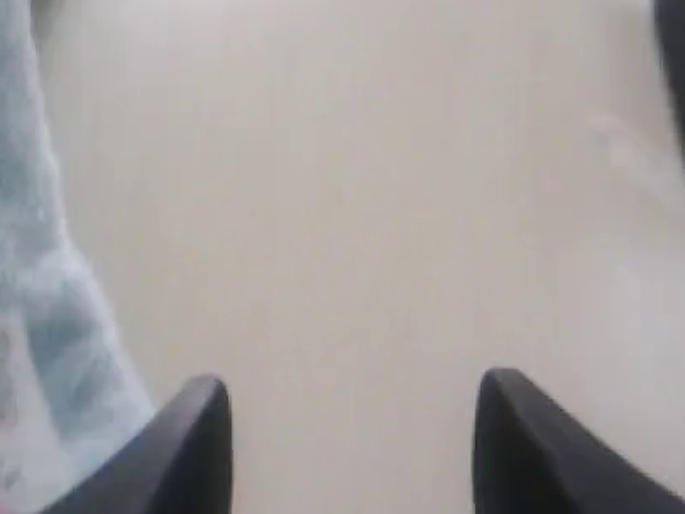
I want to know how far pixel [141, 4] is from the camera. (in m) 0.250 m
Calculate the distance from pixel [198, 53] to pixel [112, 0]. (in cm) 2.8 cm
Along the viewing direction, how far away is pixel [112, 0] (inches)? 9.6 in
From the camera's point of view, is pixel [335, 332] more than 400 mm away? no
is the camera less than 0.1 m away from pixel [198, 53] no
